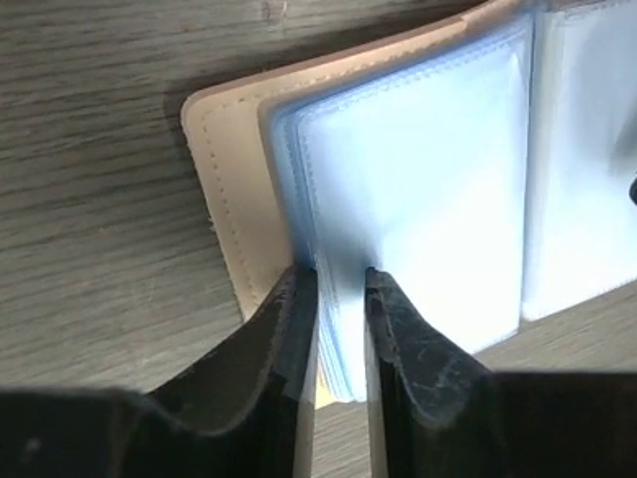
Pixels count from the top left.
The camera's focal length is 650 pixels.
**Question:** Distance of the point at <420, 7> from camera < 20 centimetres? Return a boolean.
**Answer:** True

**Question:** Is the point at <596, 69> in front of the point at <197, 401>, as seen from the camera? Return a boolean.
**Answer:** False

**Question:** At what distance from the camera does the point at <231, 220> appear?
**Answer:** 13 centimetres

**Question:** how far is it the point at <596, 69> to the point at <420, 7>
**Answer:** 5 centimetres

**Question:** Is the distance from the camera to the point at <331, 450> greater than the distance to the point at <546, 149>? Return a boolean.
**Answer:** True

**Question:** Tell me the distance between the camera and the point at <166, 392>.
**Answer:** 8 centimetres

